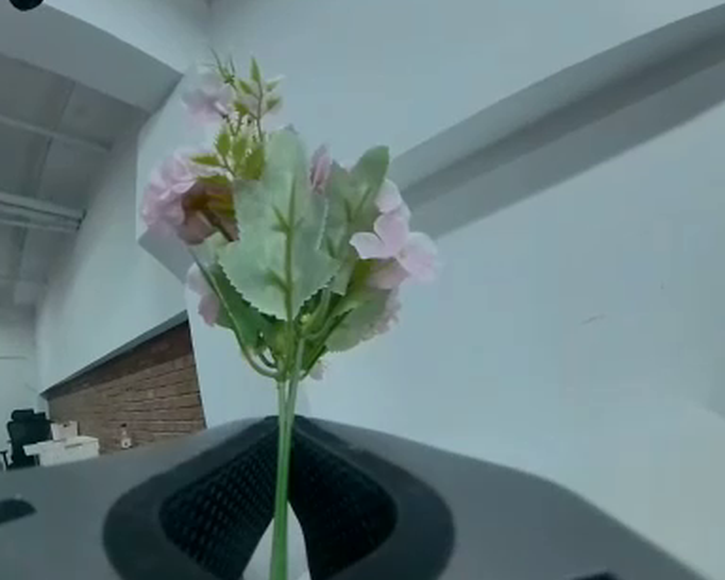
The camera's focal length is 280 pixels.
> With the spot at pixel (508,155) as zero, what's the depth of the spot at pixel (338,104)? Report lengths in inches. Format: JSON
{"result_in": 2.6}
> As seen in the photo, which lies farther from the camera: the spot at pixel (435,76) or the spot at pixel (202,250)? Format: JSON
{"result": "spot at pixel (435,76)"}
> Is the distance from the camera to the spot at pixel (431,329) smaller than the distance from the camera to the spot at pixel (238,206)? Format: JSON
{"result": false}
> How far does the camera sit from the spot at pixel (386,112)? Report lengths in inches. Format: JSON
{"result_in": 14.9}
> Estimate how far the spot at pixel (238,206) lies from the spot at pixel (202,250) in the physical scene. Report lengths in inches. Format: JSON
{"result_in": 0.9}
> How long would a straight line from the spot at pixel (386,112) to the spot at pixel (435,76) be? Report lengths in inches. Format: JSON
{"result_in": 3.3}
